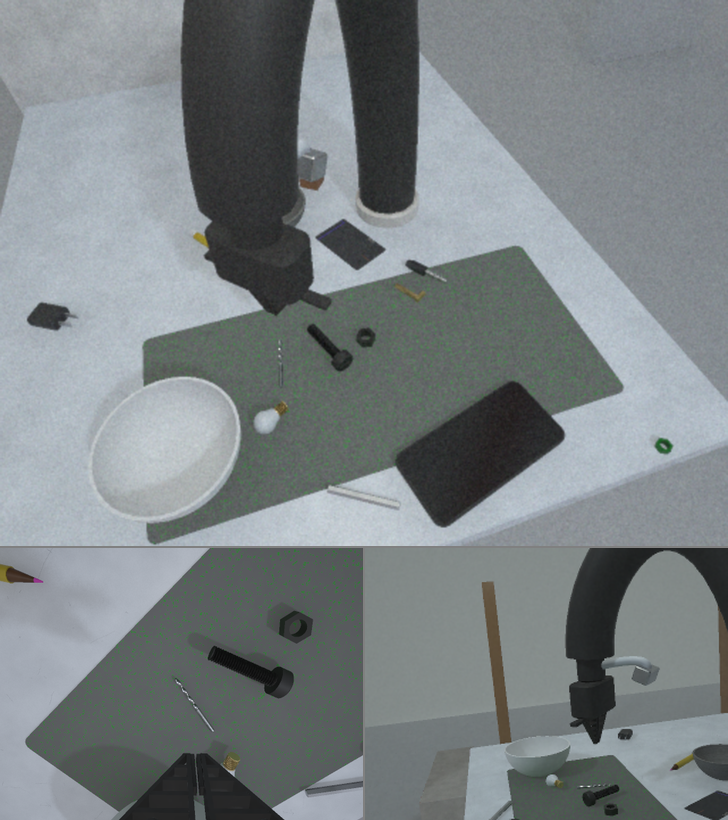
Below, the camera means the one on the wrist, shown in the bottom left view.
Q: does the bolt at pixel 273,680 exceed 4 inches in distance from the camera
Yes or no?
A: yes
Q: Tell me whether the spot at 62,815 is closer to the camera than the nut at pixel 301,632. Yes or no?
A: no
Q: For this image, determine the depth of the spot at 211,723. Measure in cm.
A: 21.5 centimetres
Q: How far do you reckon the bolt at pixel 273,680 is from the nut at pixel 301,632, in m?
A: 0.040 metres
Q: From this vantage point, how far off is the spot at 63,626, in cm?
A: 18.5 centimetres
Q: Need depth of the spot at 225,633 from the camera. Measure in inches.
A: 7.2 inches
